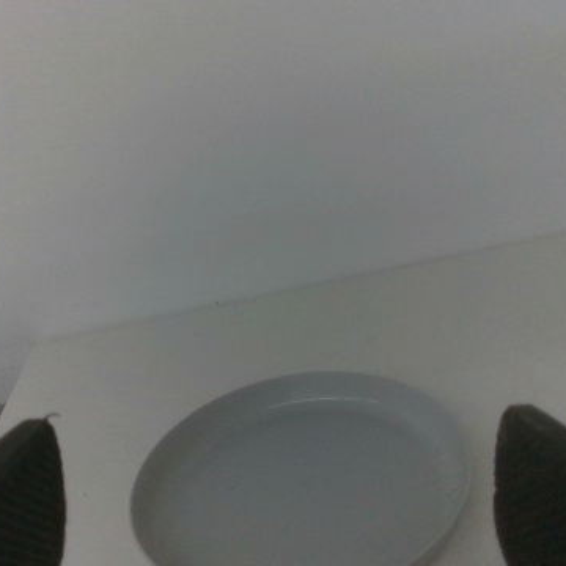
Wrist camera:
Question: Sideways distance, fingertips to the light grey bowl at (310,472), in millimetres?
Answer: 28 mm to the right.

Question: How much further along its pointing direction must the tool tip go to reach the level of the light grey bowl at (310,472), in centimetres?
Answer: 24.7 cm.

